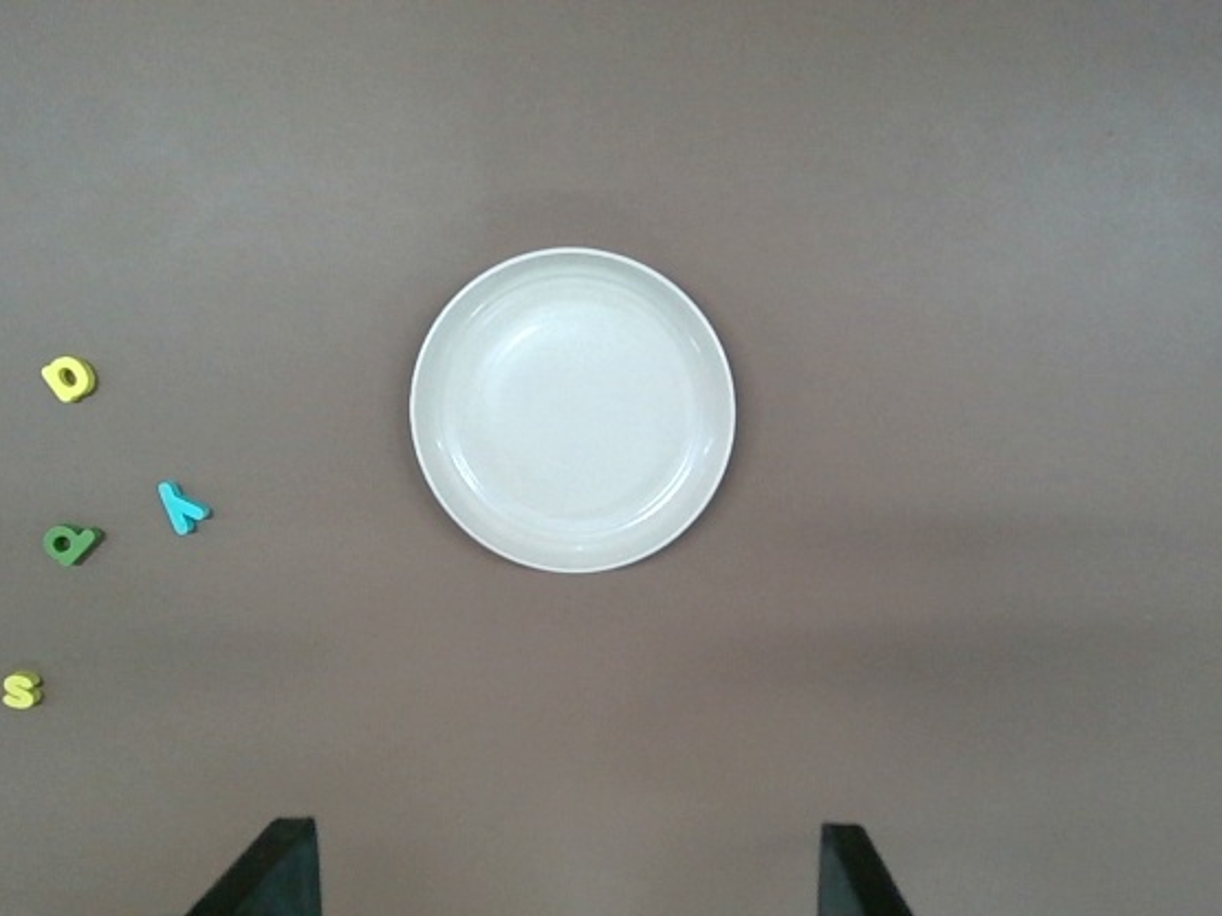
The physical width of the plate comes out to 198 millimetres.
